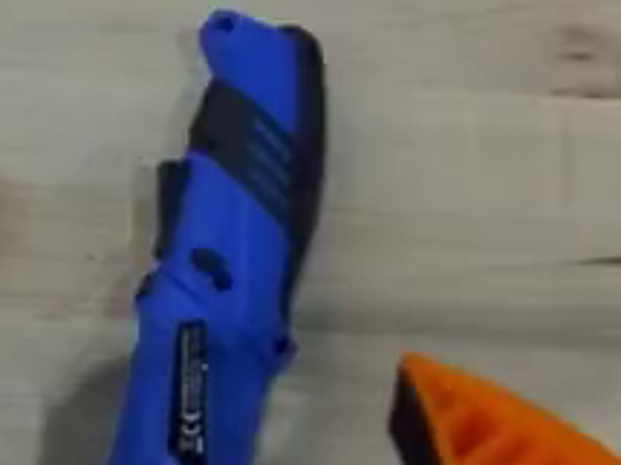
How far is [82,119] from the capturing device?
0.390 m

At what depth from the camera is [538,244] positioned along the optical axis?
405 mm

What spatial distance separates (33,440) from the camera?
373mm

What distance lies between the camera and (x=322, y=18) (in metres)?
0.406

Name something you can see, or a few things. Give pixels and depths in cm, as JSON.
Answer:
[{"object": "blue screwdriver", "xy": [209, 330], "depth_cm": 34.4}]

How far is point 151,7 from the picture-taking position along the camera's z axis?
399 millimetres

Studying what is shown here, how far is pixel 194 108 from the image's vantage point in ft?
1.298

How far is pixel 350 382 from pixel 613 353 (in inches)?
3.72

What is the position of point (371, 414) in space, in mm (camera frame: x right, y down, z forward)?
(21, 66, 390)

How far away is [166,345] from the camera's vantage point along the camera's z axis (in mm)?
344

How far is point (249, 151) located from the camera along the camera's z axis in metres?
0.358

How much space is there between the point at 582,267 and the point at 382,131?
0.087 meters

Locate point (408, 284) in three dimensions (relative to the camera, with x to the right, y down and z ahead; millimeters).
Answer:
(34, 19, 397)
